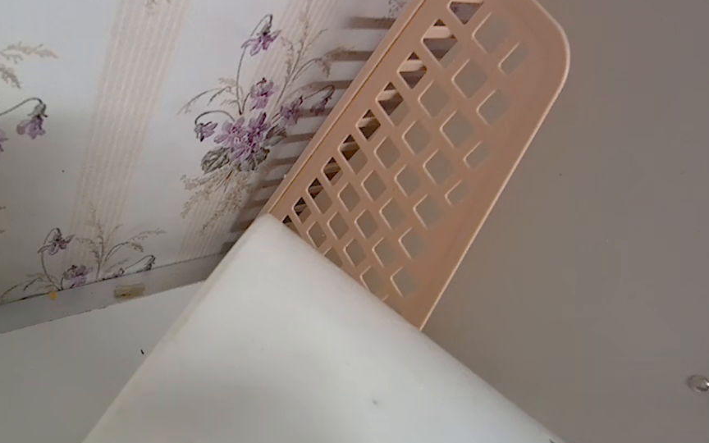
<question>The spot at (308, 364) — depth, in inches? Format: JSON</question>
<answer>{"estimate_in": 5.6}</answer>
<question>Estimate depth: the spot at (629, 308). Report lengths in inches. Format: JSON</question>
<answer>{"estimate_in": 13.5}</answer>
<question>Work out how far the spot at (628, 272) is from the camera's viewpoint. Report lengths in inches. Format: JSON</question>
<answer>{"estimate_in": 13.4}</answer>
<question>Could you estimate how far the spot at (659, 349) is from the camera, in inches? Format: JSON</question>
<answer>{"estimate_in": 13.3}</answer>
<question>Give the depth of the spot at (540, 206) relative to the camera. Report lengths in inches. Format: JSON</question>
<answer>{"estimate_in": 14.1}</answer>
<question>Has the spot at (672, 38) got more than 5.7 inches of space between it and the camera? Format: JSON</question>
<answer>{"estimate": true}</answer>
